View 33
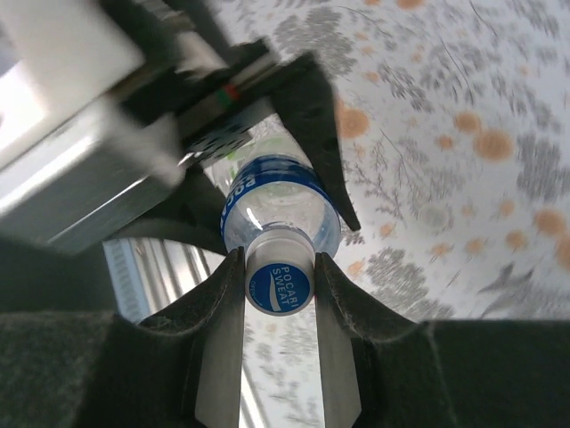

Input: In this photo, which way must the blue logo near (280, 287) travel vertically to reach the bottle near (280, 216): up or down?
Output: Up
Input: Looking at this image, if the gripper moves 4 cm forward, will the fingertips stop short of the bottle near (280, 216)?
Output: No
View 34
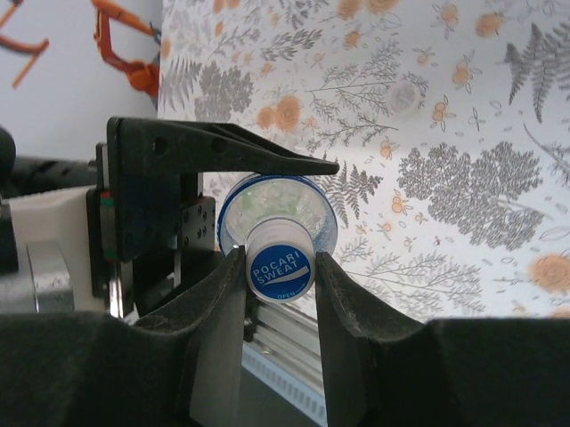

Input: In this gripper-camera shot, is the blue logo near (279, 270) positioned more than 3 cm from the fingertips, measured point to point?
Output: No
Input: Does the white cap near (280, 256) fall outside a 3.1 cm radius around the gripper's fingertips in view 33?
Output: No
